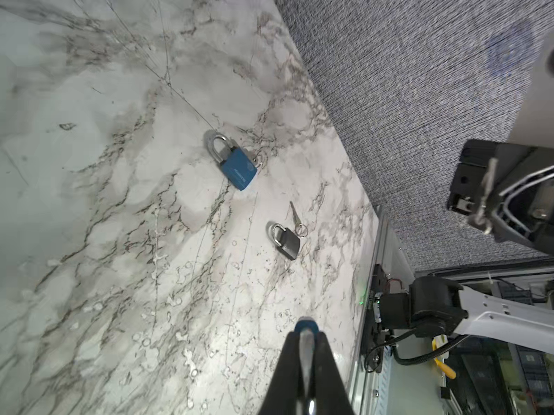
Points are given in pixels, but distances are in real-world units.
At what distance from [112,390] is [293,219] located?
9.56 inches

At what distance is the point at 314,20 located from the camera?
0.514m

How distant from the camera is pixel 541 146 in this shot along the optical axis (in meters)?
0.150

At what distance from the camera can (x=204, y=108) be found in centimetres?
27.9

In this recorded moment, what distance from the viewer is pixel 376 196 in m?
0.656

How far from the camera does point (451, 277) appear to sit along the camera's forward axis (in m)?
0.652

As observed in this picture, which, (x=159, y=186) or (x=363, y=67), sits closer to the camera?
(x=159, y=186)

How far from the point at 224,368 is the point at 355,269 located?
0.996 feet

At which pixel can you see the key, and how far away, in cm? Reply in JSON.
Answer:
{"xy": [491, 173], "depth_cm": 13.7}

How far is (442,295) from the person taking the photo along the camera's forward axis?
359 mm

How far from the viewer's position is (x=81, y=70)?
0.664ft

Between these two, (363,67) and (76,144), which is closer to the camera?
(76,144)

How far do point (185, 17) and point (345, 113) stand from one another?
0.402 meters

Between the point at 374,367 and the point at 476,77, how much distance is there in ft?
1.824

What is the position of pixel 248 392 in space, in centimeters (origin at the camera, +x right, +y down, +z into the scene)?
(-2.6, 16.7, 22.5)

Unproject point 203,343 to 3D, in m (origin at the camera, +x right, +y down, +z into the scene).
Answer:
(-0.062, 0.111, 0.209)

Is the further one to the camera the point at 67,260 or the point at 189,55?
the point at 189,55

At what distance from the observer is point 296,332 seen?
8.8 centimetres
